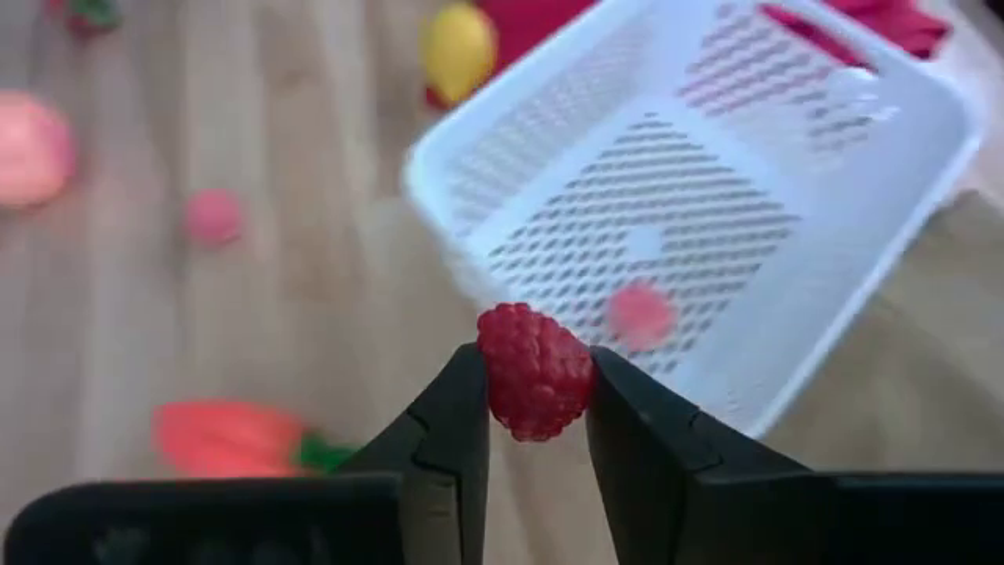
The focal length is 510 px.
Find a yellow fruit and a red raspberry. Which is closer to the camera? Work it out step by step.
Yellow fruit: at (458, 54), depth ≈ 27.8 cm
Red raspberry: at (542, 374), depth ≈ 9.6 cm
Depths: 9.6 < 27.8
Closer: red raspberry
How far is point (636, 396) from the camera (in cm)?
7.9
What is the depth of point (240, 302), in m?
0.250
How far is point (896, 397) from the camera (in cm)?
21.3
